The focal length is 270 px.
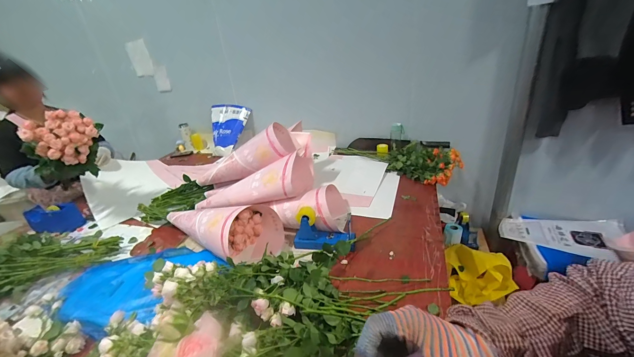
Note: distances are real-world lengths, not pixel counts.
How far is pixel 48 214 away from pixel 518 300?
165.5 centimetres

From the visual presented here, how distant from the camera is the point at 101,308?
74.9cm

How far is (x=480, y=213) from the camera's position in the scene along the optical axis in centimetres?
161.8

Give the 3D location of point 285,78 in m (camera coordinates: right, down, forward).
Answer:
(-0.184, -0.582, 1.605)

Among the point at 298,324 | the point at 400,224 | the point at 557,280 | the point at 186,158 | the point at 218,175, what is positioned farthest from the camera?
the point at 186,158

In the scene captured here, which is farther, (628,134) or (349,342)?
(628,134)

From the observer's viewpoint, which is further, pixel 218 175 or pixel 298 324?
pixel 218 175

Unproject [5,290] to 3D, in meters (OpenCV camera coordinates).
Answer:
(-0.955, 0.345, 0.842)

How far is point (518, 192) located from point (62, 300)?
7.039 feet

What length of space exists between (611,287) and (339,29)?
3.473ft

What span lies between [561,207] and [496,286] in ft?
2.68

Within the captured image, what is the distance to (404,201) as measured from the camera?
1131 mm

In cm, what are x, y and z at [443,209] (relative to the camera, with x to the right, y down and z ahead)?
(73.8, 17.8, 160.1)

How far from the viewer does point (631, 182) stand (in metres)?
1.43

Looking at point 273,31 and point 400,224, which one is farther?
point 273,31

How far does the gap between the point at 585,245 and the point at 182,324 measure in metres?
1.93

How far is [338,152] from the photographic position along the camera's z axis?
1698 mm

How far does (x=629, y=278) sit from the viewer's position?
0.924 ft

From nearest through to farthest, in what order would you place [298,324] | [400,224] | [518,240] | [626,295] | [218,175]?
1. [626,295]
2. [298,324]
3. [400,224]
4. [218,175]
5. [518,240]

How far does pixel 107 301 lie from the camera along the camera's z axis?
76.3 centimetres

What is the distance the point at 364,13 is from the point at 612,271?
0.91 meters

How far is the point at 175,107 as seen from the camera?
2193 millimetres

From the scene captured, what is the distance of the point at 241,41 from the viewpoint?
1.58 meters
